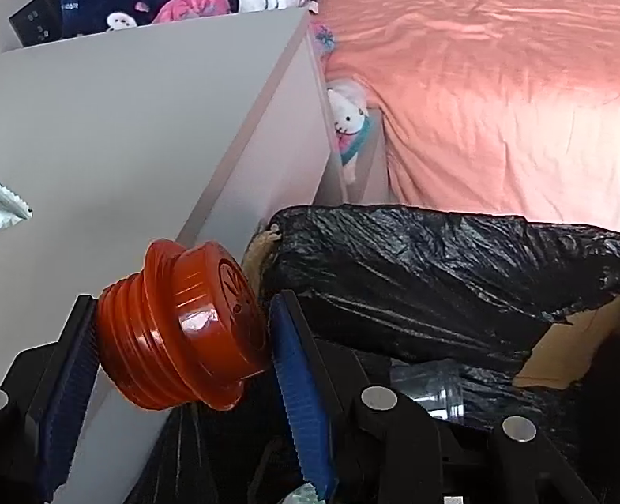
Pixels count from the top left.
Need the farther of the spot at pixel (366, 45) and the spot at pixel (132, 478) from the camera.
the spot at pixel (366, 45)
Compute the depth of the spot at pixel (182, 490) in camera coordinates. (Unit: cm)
approx. 28.4 cm
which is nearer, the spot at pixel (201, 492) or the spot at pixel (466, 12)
the spot at pixel (201, 492)
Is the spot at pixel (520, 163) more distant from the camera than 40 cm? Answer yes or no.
yes
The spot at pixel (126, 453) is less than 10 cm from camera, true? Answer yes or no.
no
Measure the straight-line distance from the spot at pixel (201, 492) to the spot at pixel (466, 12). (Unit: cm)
approx. 100.0 cm
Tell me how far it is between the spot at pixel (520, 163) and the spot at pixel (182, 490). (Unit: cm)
approx. 76.3 cm
